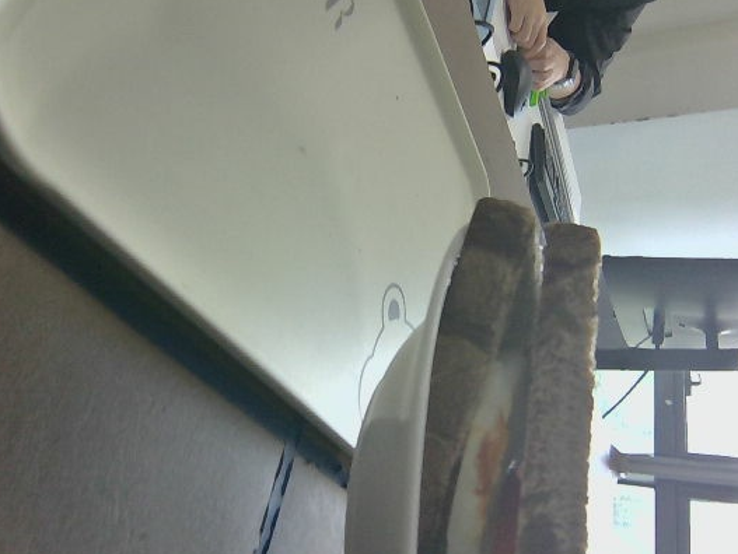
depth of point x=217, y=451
24 cm.

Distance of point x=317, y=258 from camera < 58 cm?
Yes.

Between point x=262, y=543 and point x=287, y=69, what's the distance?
20 cm.

